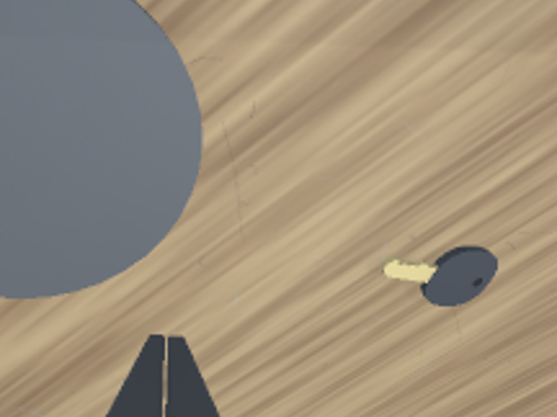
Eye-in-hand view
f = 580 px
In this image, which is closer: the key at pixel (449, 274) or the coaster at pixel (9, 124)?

The coaster

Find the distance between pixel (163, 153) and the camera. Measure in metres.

0.156 m

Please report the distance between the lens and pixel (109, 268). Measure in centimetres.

17.1 cm

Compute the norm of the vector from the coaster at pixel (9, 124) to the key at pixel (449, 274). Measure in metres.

0.160 m

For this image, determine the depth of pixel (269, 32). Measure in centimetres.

15.4 cm

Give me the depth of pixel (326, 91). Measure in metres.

0.169 m

